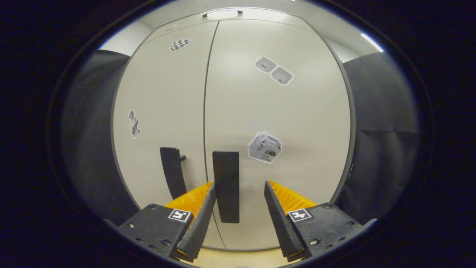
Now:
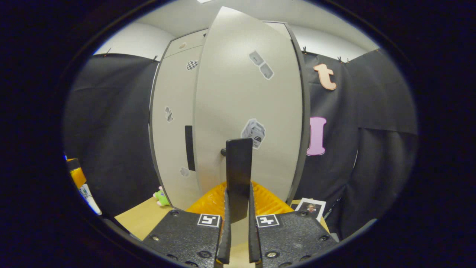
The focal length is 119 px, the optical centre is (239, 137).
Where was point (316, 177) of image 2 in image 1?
hidden
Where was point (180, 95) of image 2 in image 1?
[153, 88]
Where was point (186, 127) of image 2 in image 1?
[163, 148]
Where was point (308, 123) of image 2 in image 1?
[352, 134]
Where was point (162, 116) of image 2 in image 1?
[126, 127]
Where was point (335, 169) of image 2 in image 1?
hidden
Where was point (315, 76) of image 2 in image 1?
hidden
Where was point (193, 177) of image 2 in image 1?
hidden
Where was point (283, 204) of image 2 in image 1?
on the gripper
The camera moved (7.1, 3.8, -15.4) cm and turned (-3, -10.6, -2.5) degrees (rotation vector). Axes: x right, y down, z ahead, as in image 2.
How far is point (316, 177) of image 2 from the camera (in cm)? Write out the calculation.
Same point in image 1: hidden, so can't triangulate
Estimated depth: about 76.9 cm
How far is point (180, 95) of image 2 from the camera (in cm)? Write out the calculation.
Same point in image 1: (153, 88)
Lens distortion: too large to triangulate
Estimated depth: about 32.6 cm
